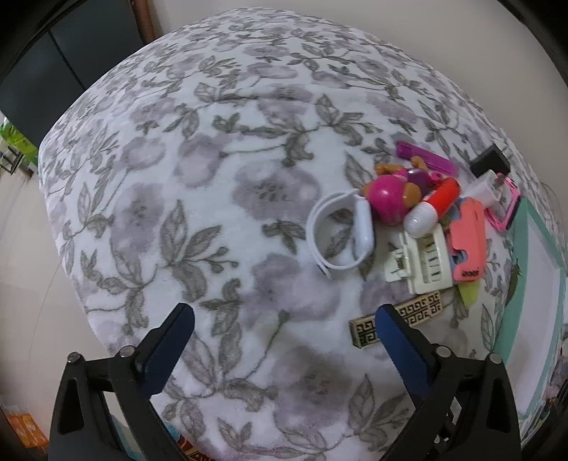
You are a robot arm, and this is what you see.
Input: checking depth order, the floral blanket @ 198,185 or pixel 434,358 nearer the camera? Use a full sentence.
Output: Out of the floral blanket @ 198,185 and pixel 434,358, closest to the camera is pixel 434,358.
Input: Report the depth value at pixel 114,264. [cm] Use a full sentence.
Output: Seen from the camera, pixel 114,264 lies at a depth of 15.5 cm.
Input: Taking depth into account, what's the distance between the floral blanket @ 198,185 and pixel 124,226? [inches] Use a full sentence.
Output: distance from the floral blanket @ 198,185 to pixel 124,226 is roughly 3.3 in
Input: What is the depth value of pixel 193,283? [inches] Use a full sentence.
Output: The range from the camera to pixel 193,283 is 6.1 in.
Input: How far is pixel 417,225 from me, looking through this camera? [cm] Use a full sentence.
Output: The depth of pixel 417,225 is 13.0 cm.
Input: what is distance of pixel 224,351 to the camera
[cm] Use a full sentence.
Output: From the lens, pixel 224,351 is about 14.2 cm away.
